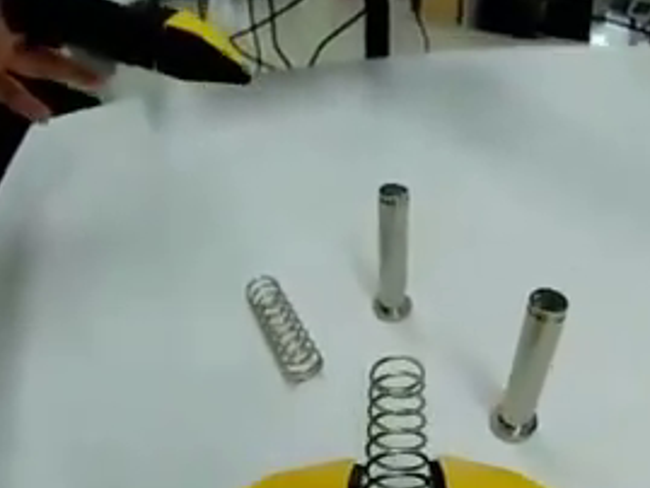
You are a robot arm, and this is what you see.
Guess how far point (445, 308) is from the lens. 8.6 inches
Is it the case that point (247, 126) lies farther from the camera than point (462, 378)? yes
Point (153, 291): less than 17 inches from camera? yes
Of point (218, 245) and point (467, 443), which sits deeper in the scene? point (218, 245)
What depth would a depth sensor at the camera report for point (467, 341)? 7.9 inches
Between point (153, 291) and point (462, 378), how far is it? 5.9 inches
